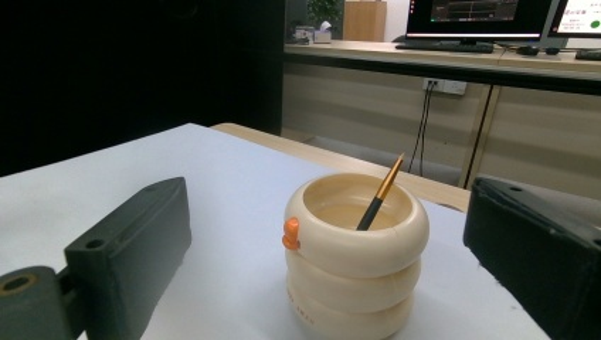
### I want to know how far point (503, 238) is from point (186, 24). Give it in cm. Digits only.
149

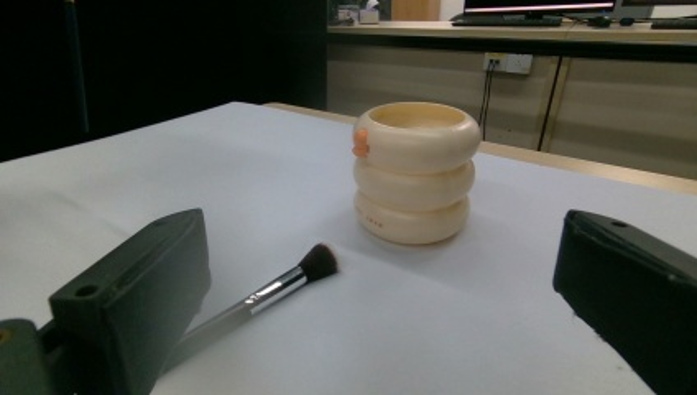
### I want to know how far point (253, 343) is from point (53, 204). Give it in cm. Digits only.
31

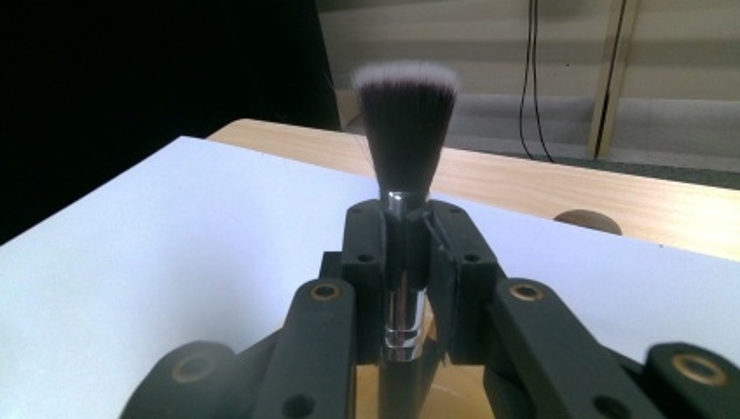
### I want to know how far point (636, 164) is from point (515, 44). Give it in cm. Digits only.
62

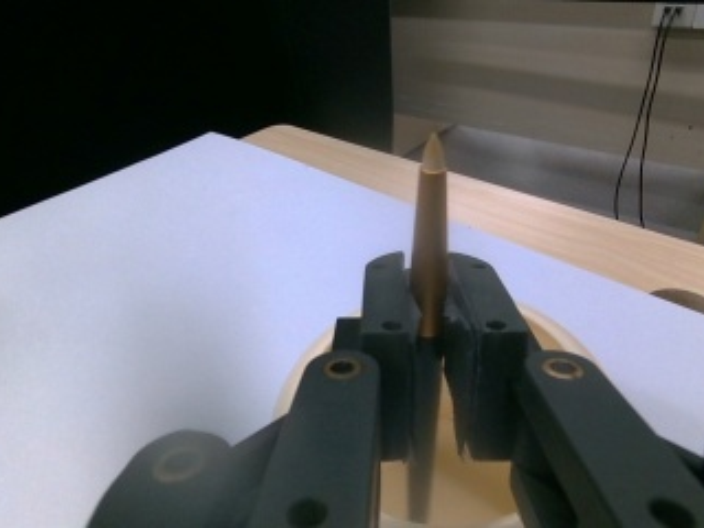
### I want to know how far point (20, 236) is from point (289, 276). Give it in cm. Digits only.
28

